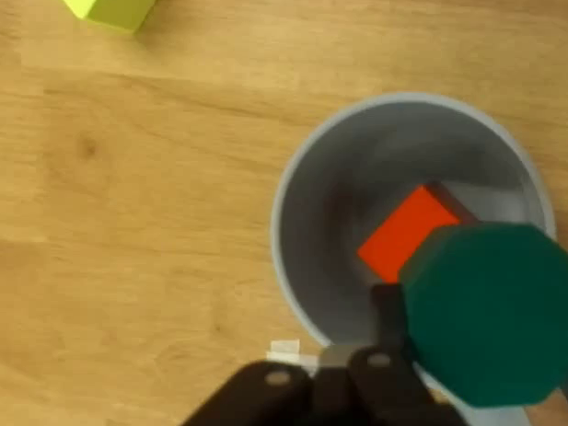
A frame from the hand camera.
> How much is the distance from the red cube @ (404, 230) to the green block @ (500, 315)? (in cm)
Estimated: 8.2 cm.
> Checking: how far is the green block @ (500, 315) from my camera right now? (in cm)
14.0 cm, roughly.
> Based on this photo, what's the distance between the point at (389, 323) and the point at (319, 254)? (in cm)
9.3 cm or so.
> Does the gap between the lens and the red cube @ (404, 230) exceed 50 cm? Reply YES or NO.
NO.
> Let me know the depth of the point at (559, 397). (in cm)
It's roughly 24.3 cm from the lens.
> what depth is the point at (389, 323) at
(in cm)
Estimated at 14.2 cm.
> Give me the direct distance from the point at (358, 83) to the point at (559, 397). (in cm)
I get 14.2 cm.
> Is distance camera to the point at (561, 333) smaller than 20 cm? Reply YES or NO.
YES.
